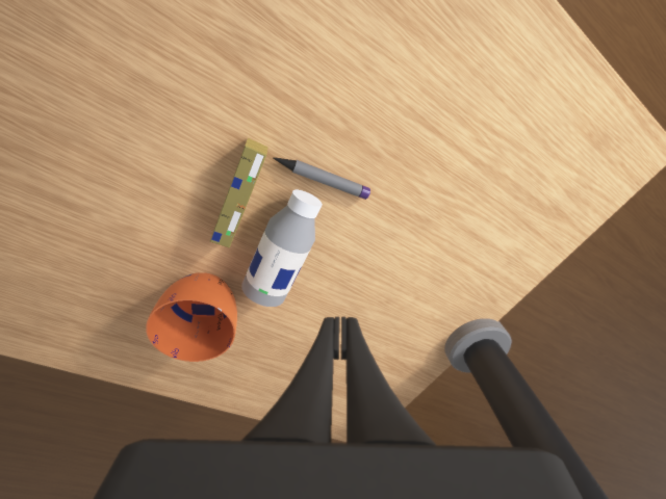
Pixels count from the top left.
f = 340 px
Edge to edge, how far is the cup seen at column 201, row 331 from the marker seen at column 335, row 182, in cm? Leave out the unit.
14.1
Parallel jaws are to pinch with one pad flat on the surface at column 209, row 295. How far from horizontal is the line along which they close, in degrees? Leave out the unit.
2
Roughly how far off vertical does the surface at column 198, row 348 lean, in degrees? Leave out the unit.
3
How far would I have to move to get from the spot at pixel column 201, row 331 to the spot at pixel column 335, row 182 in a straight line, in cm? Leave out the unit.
23.0
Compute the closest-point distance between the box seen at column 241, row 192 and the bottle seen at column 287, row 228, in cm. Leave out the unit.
2.5
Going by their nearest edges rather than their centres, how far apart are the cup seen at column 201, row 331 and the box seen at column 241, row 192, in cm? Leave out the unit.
4.6
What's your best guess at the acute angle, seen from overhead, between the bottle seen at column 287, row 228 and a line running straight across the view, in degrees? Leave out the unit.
64
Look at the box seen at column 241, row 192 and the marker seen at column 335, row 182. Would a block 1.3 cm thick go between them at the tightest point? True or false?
False.
